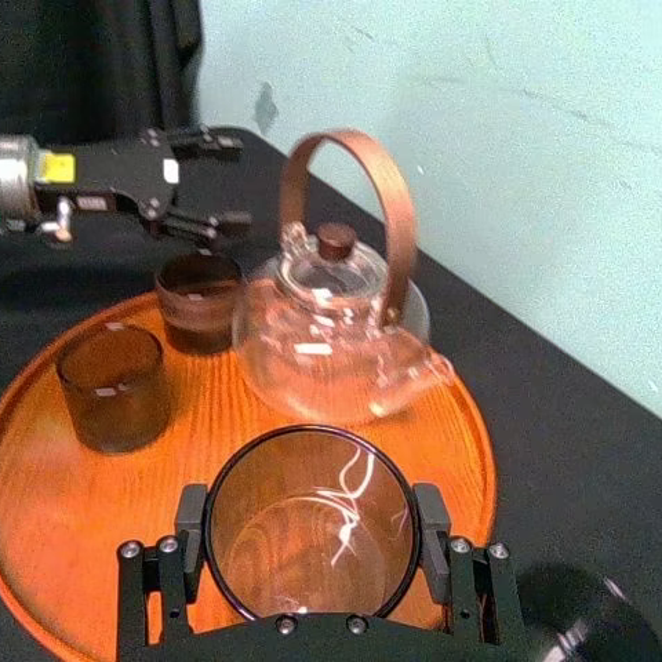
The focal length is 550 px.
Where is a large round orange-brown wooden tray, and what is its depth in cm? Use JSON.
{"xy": [54, 504], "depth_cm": 32.6}
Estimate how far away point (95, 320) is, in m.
0.454
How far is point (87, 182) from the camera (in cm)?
38.3
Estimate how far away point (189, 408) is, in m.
0.393
